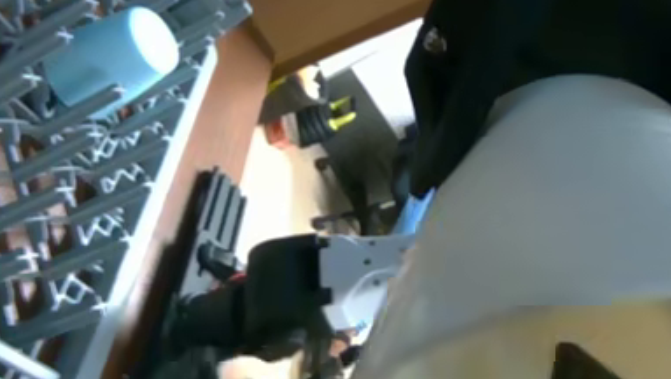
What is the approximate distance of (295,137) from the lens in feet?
9.02

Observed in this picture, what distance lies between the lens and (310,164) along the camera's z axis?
110.85 inches

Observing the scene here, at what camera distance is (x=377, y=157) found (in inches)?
108.84

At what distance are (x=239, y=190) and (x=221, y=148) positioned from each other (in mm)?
60

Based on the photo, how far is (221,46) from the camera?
2.550ft

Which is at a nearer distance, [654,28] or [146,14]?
[654,28]

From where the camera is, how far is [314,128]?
8.906 ft

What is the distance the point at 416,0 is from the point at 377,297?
0.52 metres

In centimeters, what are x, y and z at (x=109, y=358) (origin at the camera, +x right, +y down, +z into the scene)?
(-17.5, 13.2, 46.4)

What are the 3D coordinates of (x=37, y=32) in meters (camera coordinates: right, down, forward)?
(-0.239, -0.127, 0.477)

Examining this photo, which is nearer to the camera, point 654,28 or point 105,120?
point 654,28

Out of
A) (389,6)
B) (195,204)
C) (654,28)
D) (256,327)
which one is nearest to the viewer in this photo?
(654,28)

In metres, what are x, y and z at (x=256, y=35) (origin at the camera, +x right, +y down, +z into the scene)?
(-0.119, -0.235, 0.881)

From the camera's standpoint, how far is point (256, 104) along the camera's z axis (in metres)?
0.81

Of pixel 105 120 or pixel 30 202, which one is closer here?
pixel 30 202

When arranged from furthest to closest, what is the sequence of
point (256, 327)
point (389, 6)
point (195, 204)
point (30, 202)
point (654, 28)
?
1. point (389, 6)
2. point (195, 204)
3. point (256, 327)
4. point (30, 202)
5. point (654, 28)

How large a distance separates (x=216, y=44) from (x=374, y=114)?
198.5 cm

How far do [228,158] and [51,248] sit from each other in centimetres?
28.0

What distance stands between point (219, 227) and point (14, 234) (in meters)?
0.22

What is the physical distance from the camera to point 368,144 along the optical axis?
2752 millimetres

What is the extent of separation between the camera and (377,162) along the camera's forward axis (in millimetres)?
2777

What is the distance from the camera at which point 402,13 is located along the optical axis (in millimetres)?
823

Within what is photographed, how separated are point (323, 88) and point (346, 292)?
233.4 centimetres
